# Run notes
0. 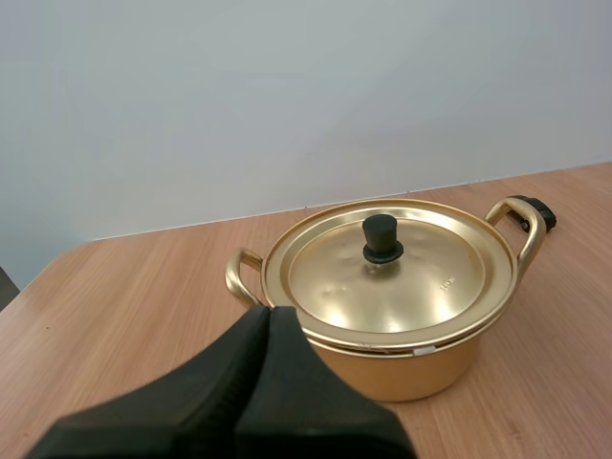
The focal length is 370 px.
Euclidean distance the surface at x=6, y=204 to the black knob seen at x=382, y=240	50.7 cm
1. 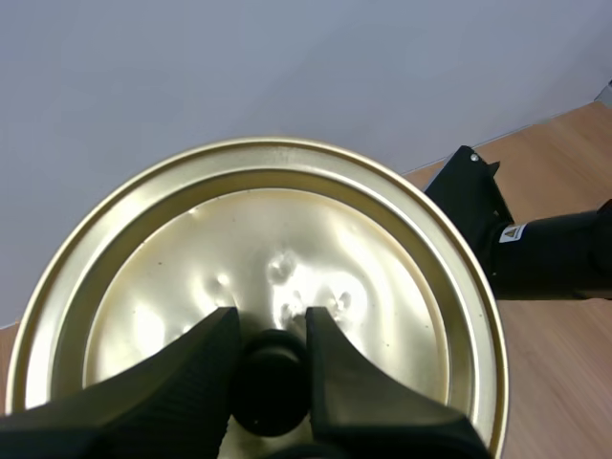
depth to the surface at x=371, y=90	32.6 cm
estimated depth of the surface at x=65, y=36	17.9 cm
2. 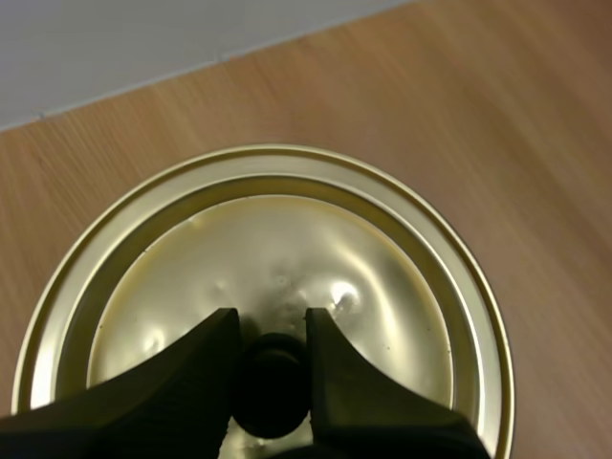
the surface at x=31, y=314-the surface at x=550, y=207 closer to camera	The surface at x=31, y=314
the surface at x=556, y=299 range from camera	27.6 cm
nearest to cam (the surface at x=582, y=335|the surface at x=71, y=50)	The surface at x=71, y=50
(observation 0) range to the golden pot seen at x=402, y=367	20.0 cm
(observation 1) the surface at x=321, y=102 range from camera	30.9 cm
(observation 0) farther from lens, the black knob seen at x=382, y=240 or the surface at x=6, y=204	The surface at x=6, y=204
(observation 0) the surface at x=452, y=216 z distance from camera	28.4 cm
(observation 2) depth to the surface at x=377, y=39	33.5 cm
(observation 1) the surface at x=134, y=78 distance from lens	21.4 cm
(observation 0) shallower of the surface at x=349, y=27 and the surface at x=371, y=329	The surface at x=371, y=329
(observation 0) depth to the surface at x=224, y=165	46.9 cm
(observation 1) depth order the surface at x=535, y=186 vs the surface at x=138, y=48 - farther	The surface at x=535, y=186
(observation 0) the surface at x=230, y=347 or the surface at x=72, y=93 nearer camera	The surface at x=230, y=347
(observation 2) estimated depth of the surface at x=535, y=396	25.1 cm
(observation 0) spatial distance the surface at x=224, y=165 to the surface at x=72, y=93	18.4 cm
